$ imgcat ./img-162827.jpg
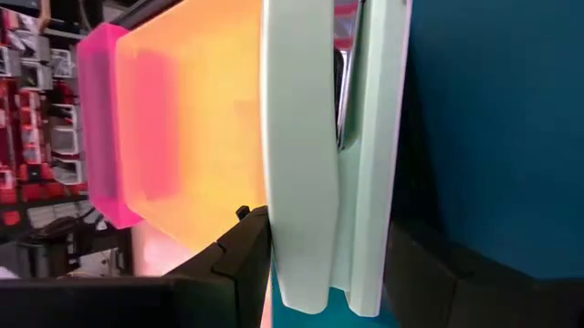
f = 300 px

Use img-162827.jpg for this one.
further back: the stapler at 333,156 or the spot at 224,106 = The spot at 224,106
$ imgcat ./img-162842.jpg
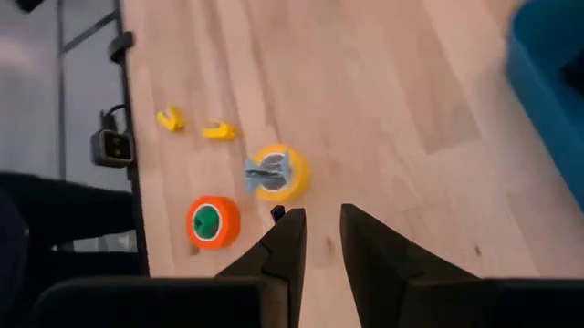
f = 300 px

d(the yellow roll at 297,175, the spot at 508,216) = 185 mm
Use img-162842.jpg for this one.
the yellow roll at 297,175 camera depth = 297 mm
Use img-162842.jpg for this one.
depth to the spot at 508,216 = 240 mm
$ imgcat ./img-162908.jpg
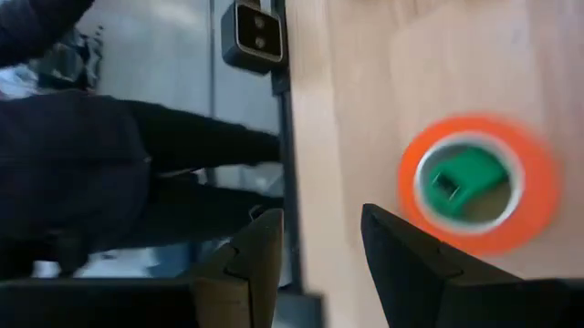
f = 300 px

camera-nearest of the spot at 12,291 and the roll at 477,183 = The spot at 12,291
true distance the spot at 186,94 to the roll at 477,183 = 2595 mm
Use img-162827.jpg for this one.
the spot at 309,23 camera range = 72 mm
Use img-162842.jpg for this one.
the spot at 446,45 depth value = 281 mm
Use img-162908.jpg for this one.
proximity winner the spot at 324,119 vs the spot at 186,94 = The spot at 324,119
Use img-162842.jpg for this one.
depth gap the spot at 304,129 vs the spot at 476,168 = 75 mm
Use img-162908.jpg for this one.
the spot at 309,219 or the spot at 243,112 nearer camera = The spot at 309,219
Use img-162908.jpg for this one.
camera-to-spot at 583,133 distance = 118 mm
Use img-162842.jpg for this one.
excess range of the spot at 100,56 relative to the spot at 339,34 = 1644 mm
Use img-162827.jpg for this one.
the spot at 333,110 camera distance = 77 mm
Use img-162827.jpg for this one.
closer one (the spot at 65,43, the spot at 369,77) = The spot at 369,77
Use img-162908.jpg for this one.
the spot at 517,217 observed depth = 112 mm
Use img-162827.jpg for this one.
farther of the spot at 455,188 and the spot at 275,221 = The spot at 455,188
